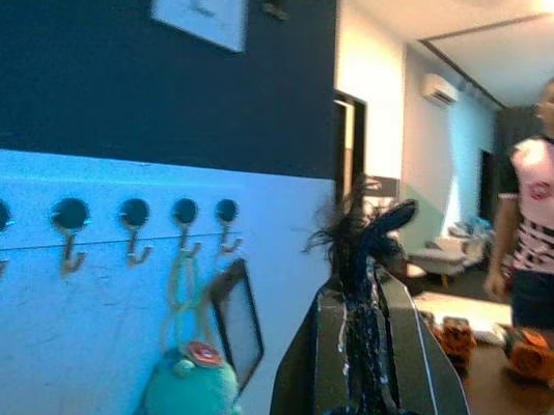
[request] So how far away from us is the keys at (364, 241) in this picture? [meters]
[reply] 0.098 meters
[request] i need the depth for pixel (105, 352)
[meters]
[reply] 0.259 meters
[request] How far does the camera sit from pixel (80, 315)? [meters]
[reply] 0.247 meters
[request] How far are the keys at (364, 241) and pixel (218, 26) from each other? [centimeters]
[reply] 30.2 centimeters
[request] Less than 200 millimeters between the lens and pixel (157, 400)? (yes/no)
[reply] no
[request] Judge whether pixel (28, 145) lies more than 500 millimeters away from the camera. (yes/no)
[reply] no
